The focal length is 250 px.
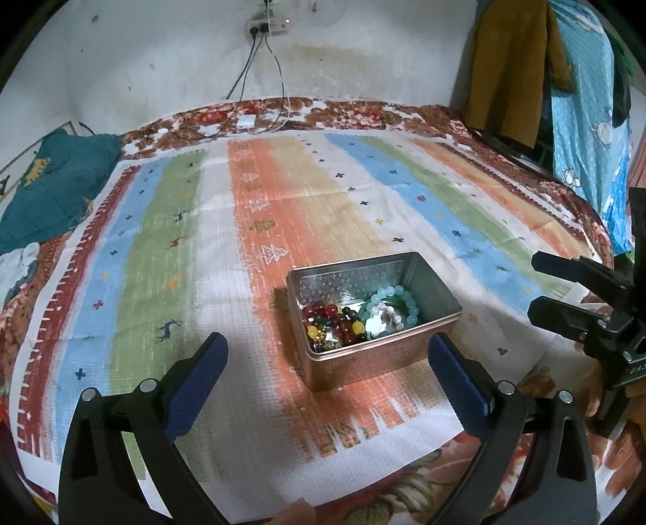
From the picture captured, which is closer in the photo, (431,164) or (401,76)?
(431,164)

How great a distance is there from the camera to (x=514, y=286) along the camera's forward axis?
308 millimetres

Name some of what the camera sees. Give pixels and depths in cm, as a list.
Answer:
- open metal tin (365, 366): 19.0 cm

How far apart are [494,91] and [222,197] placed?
139.2 centimetres

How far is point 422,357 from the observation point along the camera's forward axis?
223 millimetres

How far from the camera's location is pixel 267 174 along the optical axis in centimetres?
51.2

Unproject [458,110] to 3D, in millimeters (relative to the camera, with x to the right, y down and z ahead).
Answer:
(732, -876, 1046)

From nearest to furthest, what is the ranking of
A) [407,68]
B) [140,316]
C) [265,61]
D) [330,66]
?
[140,316], [265,61], [330,66], [407,68]

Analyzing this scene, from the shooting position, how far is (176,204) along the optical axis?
41.1cm

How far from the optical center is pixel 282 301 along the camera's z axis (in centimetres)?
27.5

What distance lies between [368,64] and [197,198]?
1.074 meters

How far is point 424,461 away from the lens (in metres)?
0.149

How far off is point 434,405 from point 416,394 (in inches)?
0.83

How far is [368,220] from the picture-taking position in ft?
1.340

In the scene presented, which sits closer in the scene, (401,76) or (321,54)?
(321,54)

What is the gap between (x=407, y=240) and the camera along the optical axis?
37.6 cm

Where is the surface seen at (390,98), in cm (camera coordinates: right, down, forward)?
(33.1, -88.9, 106.2)

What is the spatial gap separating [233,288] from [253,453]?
186mm
